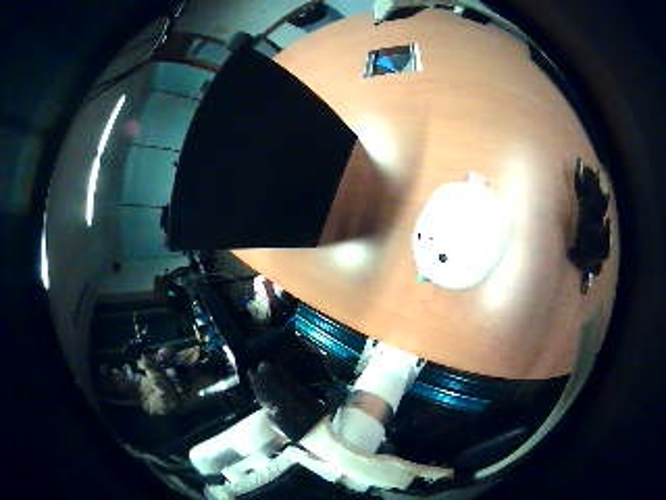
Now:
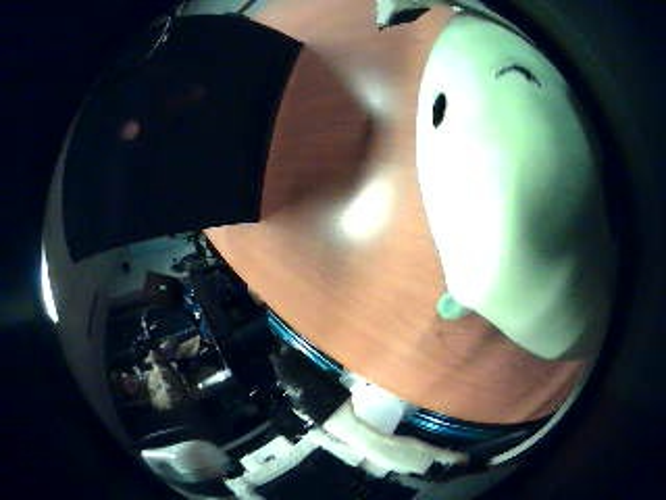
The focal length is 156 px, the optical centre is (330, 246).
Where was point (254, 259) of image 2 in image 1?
[304, 271]
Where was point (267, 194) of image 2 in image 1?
[326, 231]
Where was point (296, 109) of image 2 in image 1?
[353, 187]
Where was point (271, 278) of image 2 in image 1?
[319, 283]
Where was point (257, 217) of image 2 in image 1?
[315, 244]
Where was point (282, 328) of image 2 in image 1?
[308, 327]
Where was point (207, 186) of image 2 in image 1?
[300, 222]
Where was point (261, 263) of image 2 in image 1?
[311, 273]
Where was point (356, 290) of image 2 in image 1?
[382, 283]
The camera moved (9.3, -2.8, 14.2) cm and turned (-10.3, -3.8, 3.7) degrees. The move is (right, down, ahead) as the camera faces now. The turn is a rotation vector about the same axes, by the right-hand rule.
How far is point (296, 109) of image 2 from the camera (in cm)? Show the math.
Same point in image 1: (353, 187)
Lens distortion: too large to triangulate
Depth: about 13.1 cm
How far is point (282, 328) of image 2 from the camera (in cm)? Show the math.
Same point in image 1: (308, 327)
Lens distortion: too large to triangulate
Depth: about 33.4 cm
